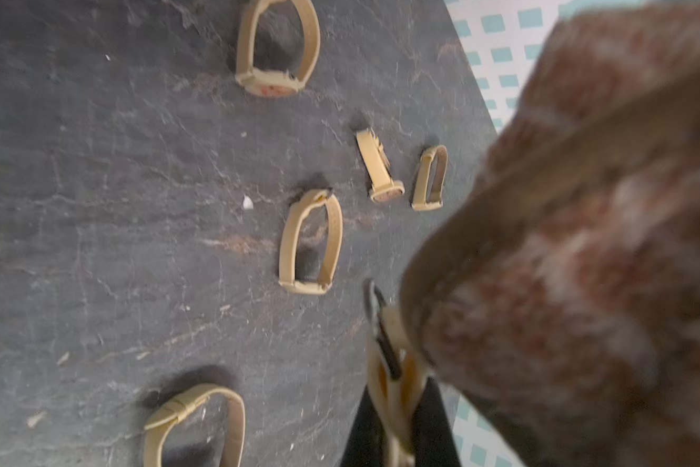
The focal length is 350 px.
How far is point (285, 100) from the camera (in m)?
0.272
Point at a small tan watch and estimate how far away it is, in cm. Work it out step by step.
Location: (317, 197)
Edge pixels: (302, 293), (320, 189)
Span in the image = sqrt((320 - 302)**2 + (293 - 189)**2) = 106 px
Physical span ~ 9.0 cm
Distance = focal length * physical span / span in the image = 350 * 9.0 / 106 = 29.7 cm
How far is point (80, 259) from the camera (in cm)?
17.6
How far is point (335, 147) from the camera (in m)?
0.333
